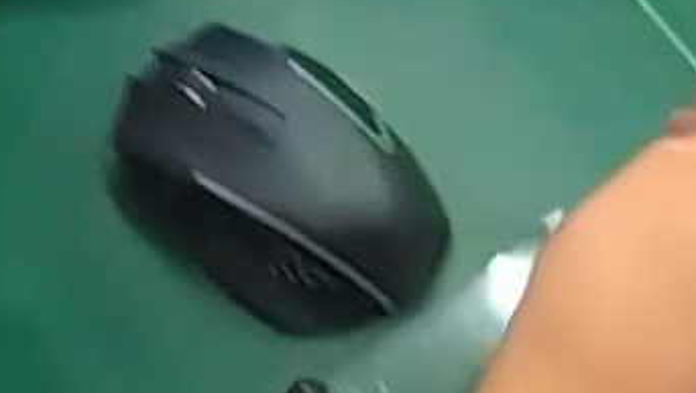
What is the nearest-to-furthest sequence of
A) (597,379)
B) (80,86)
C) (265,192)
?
1. (597,379)
2. (265,192)
3. (80,86)

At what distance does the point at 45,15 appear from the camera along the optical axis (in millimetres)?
413

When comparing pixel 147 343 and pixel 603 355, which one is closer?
pixel 603 355

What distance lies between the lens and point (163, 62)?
395mm

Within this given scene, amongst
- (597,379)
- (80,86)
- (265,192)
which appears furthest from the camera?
(80,86)

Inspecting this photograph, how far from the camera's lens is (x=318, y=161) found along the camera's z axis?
36.9cm

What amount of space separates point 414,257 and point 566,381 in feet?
0.40

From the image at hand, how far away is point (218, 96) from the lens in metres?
0.38

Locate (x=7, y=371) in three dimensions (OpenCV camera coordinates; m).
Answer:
(-0.112, 0.058, 0.379)

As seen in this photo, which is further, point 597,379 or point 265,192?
point 265,192

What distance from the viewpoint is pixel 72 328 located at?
0.39 meters

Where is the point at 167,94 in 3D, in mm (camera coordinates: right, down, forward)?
(-60, -34, 388)

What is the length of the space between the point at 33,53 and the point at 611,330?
236mm

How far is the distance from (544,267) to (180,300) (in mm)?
149

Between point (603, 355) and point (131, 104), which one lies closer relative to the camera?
point (603, 355)

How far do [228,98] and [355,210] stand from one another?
55 mm

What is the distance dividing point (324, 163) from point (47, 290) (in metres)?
0.11

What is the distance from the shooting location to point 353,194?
0.37 meters

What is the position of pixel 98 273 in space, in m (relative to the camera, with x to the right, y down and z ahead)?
(-0.085, 0.026, 0.393)

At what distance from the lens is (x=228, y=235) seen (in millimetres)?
375

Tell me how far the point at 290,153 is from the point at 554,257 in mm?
113

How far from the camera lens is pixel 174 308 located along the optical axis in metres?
0.39

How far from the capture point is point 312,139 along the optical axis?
37.1 cm
